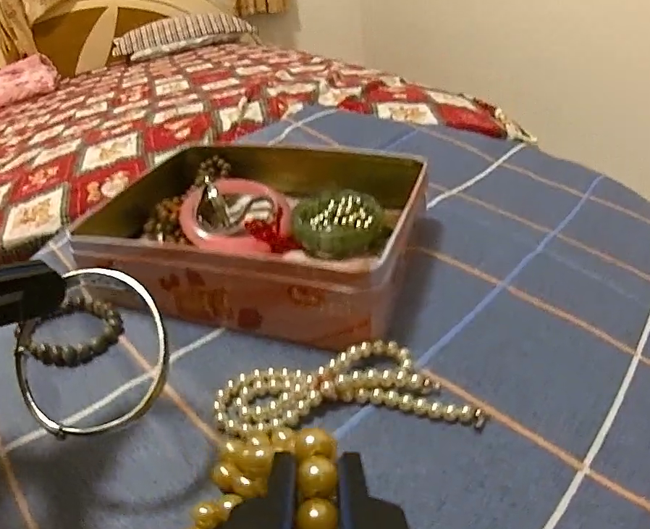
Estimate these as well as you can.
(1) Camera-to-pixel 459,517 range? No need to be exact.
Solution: 14 centimeters.
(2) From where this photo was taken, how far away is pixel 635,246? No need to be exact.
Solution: 29 centimeters.
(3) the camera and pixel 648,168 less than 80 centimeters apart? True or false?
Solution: False.
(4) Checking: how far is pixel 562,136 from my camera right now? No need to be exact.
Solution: 136 centimeters.
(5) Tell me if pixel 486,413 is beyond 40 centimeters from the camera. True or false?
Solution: False.
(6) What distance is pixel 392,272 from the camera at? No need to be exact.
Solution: 21 centimeters.
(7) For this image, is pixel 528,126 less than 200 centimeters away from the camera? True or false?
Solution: True.
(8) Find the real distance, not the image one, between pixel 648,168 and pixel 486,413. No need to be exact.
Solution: 133 centimeters.
